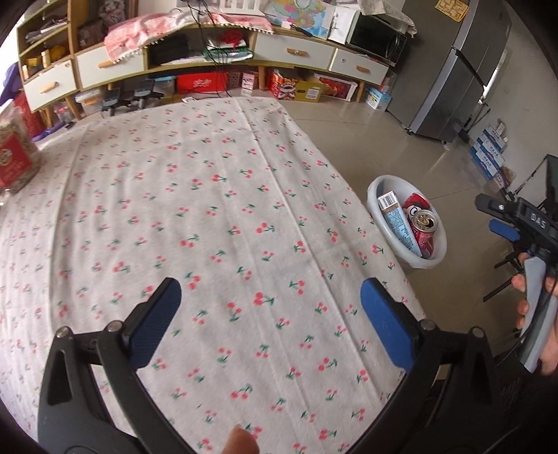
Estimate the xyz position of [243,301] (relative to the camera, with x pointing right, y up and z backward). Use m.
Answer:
(-0.023, -0.073, -0.181)

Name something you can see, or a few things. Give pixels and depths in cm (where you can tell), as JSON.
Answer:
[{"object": "red-labelled jar", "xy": [15, 157]}, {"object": "desk", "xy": [209, 209], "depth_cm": 22.7}]

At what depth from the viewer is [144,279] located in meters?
0.17

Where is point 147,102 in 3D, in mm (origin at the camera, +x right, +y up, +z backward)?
(-638, 612, -865)

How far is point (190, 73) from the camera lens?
88.2 centimetres

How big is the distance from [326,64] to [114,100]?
1171mm

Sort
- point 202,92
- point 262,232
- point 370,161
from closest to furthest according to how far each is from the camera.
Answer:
1. point 262,232
2. point 370,161
3. point 202,92

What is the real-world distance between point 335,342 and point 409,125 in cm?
166.4

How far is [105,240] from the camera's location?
18.1 cm

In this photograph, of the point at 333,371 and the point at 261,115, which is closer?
the point at 333,371

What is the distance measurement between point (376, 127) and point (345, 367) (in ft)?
4.52

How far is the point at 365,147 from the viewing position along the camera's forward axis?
0.97 m

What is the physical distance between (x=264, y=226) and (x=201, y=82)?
3.600 ft

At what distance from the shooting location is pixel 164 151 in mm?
262

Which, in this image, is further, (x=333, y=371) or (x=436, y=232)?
(x=436, y=232)

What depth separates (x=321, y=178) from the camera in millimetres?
292

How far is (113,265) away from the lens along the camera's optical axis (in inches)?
6.69

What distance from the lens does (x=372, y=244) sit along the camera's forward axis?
247 mm
